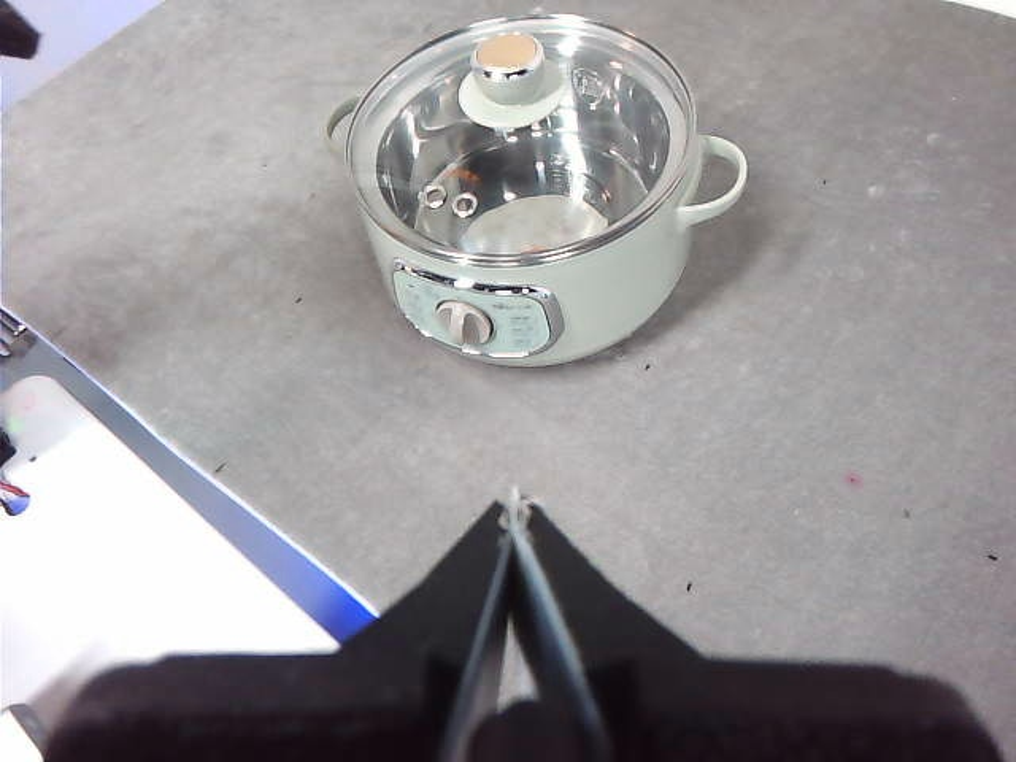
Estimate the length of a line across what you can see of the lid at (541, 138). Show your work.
Real span: about 23.5 cm
Edges: (346, 156), (693, 125)
Apparent span = sqrt((693 - 346)^2 + (156 - 125)^2) = 348 px
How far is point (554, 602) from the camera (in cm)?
9.2
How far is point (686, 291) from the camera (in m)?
0.569
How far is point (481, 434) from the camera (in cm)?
52.5
